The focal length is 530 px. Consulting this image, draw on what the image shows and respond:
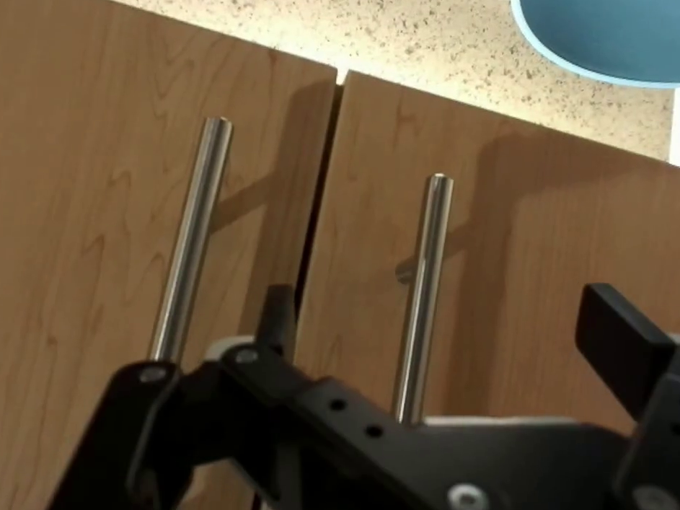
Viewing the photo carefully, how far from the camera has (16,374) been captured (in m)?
0.205

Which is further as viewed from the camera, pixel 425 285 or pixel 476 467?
pixel 425 285

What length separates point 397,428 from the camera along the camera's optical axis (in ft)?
0.284

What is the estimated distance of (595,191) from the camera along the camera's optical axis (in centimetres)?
27.2

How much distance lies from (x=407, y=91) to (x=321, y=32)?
1.207 ft

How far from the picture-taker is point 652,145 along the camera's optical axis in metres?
0.658

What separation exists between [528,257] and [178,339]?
0.549ft

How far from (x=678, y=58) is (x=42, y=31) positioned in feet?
1.790

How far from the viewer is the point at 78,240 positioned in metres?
0.215

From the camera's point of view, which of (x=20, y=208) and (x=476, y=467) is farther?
(x=20, y=208)

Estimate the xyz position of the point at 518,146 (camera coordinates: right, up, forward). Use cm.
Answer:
(8.9, 5.4, 26.6)

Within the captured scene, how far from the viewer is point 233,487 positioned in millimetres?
218

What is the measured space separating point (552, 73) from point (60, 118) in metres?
0.592

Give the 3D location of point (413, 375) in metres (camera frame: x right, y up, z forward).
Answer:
(0.029, -0.048, 0.209)

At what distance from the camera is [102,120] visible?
0.223 meters

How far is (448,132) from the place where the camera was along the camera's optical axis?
258mm

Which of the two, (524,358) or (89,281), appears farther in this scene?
(524,358)
